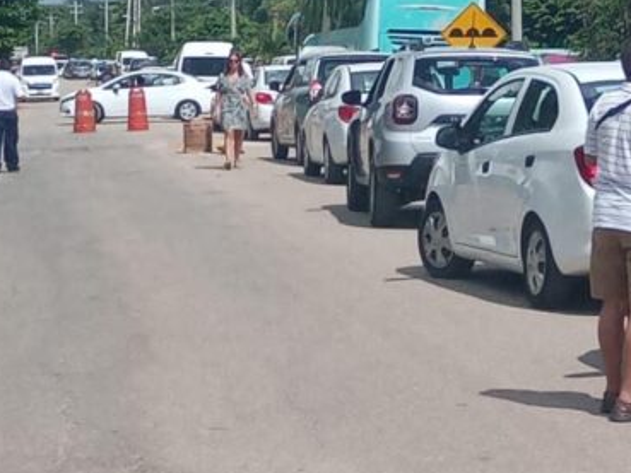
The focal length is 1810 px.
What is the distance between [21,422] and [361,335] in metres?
2.99

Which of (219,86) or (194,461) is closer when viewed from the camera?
(194,461)

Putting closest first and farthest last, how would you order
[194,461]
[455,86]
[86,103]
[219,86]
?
[194,461] < [455,86] < [219,86] < [86,103]

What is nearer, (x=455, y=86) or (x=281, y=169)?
(x=455, y=86)

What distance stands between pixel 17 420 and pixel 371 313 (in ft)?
12.5

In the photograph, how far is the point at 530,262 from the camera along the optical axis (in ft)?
40.2

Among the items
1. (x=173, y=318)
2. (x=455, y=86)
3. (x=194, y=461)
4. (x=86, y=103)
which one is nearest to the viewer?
(x=194, y=461)

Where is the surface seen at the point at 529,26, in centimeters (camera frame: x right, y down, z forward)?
(730, -719, 6240)

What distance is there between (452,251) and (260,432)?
5.42 m

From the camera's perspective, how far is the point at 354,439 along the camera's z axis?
8389 millimetres

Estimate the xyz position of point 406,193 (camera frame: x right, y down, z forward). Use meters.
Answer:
(0.89, -0.42, 17.85)

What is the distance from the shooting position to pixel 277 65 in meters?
41.2

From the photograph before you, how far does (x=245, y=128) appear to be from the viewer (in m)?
27.6

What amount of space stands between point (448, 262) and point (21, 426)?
5.66m

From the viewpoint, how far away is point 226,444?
27.4 ft

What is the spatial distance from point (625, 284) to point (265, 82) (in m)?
30.0

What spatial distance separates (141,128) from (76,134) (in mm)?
1602

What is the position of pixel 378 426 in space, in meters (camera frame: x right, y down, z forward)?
(0.30, 0.91, 8.68)

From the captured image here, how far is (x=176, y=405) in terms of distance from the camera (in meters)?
9.29

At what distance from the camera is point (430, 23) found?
3468cm

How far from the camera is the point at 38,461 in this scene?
26.5 ft

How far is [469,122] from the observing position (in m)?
13.5

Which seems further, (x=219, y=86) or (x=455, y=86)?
(x=219, y=86)
